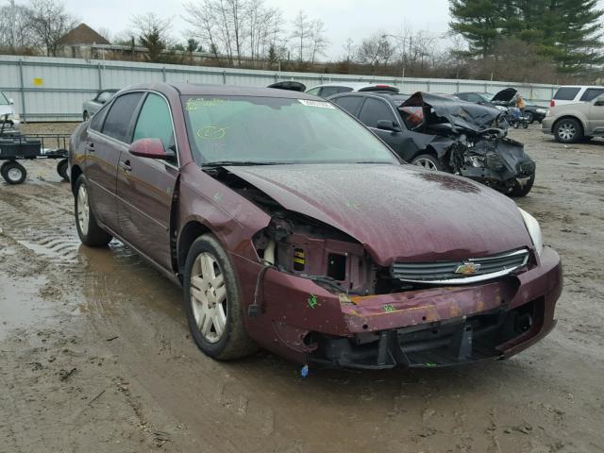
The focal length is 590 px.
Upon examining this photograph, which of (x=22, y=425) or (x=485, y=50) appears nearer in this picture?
(x=22, y=425)

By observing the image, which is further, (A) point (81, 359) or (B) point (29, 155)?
(B) point (29, 155)

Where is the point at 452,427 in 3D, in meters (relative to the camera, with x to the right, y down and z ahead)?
(0.73, 0.98, 2.85)

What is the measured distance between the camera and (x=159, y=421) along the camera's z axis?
112 inches

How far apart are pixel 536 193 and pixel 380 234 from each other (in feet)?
26.5

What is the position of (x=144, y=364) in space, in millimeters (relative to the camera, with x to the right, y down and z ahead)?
(-920, 809, 3438)

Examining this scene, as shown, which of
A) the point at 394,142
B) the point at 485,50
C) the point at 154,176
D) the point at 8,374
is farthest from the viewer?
the point at 485,50

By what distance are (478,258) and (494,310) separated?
283mm

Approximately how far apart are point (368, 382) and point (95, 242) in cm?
361

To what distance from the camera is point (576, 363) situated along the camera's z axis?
11.8 feet

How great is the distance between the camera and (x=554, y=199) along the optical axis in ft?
31.4

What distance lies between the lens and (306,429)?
2.82 m

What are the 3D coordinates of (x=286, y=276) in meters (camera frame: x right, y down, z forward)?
(-0.08, 0.25, 2.93)

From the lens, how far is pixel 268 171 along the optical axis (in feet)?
12.2

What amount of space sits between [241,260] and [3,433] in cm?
139

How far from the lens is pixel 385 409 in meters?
3.02

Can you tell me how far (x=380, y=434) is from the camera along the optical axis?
279cm

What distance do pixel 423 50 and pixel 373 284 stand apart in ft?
183

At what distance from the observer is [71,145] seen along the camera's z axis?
618cm

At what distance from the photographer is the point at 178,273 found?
390 cm

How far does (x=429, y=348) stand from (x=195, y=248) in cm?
148

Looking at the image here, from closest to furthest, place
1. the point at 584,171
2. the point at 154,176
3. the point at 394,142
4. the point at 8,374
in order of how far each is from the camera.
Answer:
the point at 8,374 < the point at 154,176 < the point at 394,142 < the point at 584,171

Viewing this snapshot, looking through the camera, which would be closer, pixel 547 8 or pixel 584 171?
pixel 584 171
